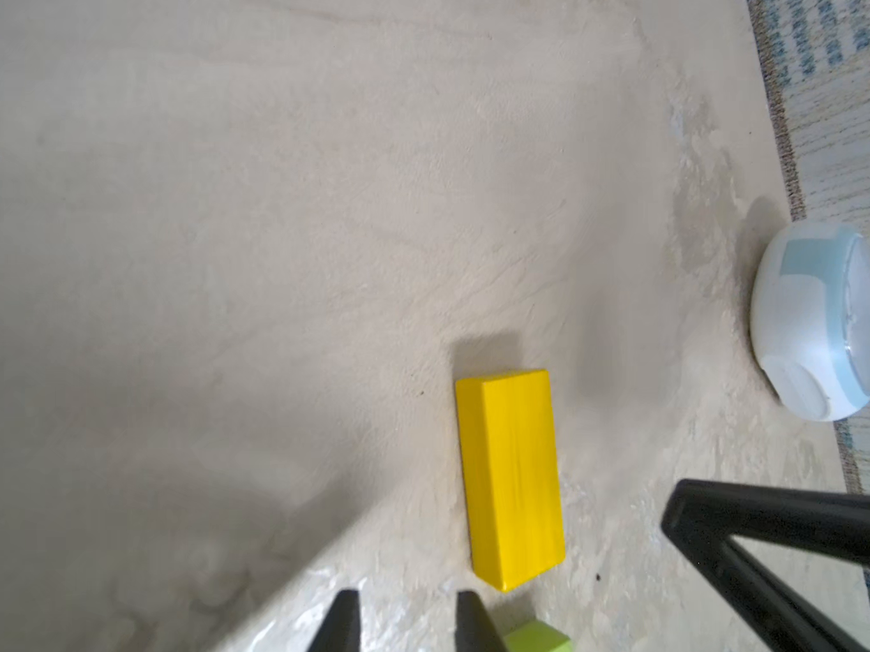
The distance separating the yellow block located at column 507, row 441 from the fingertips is 5.3 cm.
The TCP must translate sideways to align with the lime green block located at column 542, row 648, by 4.1 cm right.
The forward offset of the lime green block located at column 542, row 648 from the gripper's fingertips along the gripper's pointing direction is 2.3 cm.
